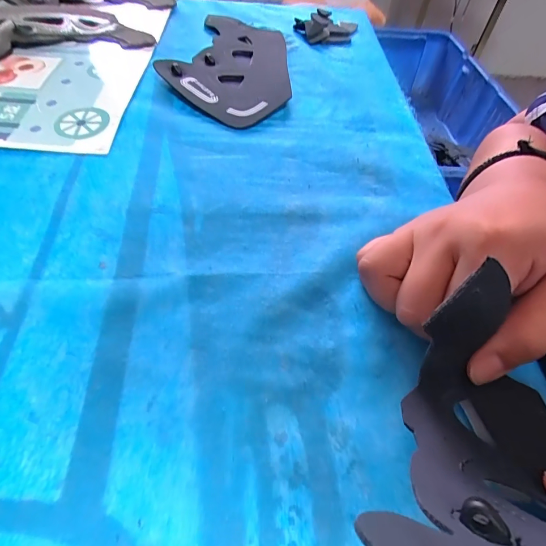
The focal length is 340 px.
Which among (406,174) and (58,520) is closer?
(58,520)

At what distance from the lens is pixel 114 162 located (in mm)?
243

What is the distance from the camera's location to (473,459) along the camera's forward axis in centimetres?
12.7

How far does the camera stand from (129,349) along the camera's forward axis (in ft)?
0.54

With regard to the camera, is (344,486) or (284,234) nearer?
(344,486)

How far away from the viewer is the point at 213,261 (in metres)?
0.20

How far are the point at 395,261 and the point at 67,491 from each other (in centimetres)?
16.6

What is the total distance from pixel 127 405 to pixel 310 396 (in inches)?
3.14

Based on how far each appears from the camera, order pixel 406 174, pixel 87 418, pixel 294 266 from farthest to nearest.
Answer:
pixel 406 174, pixel 294 266, pixel 87 418

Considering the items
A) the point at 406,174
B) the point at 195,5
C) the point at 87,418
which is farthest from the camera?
the point at 195,5

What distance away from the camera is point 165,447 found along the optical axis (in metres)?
0.14

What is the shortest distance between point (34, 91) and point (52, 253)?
18.0cm

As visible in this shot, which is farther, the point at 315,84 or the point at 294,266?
the point at 315,84

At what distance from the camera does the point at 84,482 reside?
0.434 feet

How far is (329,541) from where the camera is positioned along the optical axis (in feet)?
0.41

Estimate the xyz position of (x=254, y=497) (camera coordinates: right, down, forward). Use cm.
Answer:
(-0.7, 8.6, 13.2)

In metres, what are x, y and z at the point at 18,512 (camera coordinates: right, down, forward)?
(-0.093, 0.087, 0.126)

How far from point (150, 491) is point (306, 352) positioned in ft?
0.28

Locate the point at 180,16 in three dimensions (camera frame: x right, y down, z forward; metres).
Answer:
(-0.108, -0.299, 0.395)

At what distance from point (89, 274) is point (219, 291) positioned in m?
0.07

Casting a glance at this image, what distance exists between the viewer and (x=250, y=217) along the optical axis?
21.5 cm

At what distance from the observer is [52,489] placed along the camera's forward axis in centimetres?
13.1

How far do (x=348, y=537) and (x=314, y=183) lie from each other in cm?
19.7
